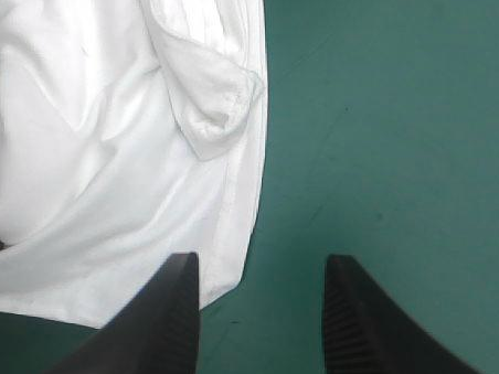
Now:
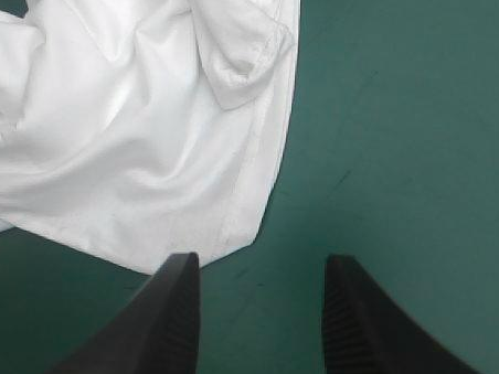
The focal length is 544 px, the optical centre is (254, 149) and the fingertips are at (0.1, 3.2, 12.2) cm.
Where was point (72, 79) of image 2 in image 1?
[38, 152]
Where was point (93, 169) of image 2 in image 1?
[65, 238]
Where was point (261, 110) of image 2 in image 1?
[236, 157]
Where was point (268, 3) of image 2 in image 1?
[235, 52]
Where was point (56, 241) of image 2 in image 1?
[27, 314]
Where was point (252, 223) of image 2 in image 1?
[234, 273]
